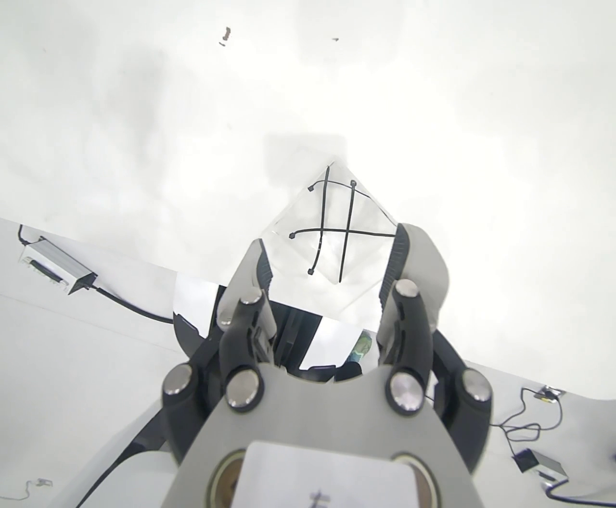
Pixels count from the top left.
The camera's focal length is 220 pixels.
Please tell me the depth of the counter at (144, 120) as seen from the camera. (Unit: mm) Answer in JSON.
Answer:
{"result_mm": 176}
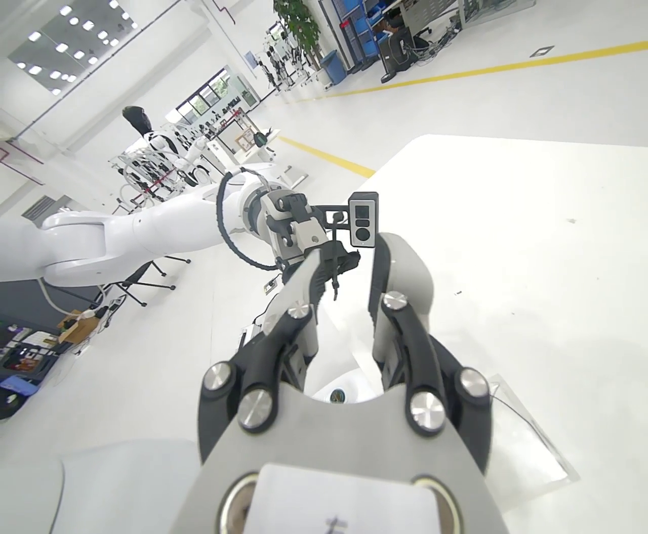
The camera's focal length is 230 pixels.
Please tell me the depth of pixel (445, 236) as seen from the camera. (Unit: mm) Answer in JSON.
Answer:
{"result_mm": 463}
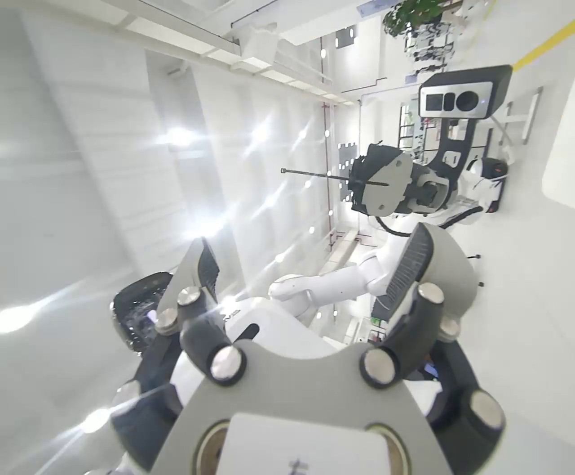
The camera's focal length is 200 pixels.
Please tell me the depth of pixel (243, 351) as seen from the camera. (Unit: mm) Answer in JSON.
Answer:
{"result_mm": 59}
